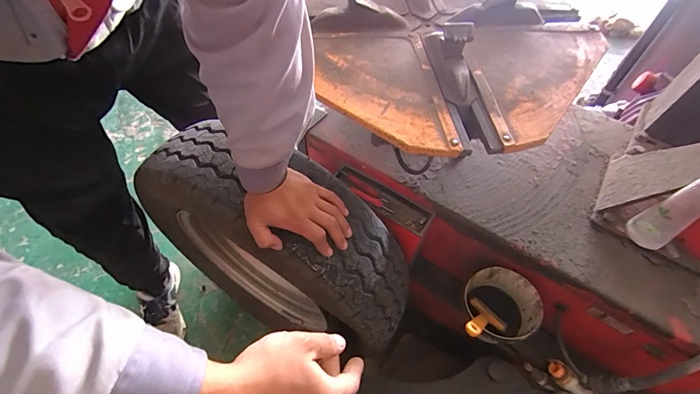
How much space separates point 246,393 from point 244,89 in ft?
0.854

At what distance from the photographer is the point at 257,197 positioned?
1.621 ft

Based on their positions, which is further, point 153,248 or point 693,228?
point 153,248

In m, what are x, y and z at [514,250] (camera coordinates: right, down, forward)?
(0.282, 0.092, 0.597)

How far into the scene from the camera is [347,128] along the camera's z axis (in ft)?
2.434

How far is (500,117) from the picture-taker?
0.500 meters

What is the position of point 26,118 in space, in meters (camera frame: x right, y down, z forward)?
(-0.461, -0.111, 0.496)

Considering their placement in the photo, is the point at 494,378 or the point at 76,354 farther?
the point at 494,378

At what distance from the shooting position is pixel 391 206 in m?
0.685

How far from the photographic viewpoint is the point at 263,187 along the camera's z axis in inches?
19.36

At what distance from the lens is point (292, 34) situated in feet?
1.047

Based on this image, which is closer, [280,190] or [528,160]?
[280,190]

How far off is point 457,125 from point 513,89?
0.122 m

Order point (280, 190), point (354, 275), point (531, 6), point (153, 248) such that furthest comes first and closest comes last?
1. point (153, 248)
2. point (531, 6)
3. point (354, 275)
4. point (280, 190)

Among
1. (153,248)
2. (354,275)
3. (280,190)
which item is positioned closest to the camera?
(280,190)

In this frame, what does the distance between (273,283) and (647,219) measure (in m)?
0.811

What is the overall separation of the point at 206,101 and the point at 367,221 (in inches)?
17.31

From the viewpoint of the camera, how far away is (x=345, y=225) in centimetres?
54.0

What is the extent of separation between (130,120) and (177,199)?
1.115 metres

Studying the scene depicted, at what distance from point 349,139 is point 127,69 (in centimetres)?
40.0

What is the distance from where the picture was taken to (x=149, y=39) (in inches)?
21.82

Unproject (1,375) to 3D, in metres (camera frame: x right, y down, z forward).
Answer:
(-0.204, 0.105, 0.204)

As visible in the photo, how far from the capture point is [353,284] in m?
0.551
